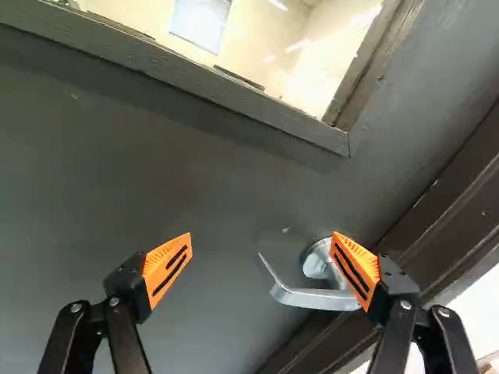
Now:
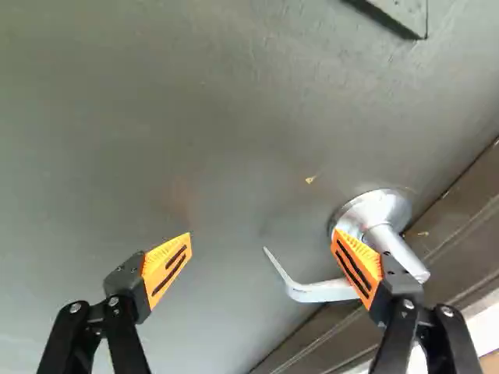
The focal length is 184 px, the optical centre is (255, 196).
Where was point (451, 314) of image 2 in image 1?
on the gripper
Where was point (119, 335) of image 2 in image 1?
on the gripper
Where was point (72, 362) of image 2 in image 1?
on the gripper
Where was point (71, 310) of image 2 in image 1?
on the gripper
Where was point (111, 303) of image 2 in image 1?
on the gripper
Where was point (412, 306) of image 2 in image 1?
on the gripper
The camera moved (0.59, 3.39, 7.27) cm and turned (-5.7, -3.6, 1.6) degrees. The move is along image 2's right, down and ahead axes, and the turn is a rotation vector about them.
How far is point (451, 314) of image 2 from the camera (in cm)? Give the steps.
In image 1: it moves with the camera, so can't triangulate
Depth: about 9.3 cm
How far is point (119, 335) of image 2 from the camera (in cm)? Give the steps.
In image 1: it moves with the camera, so can't triangulate
Depth: about 8.6 cm
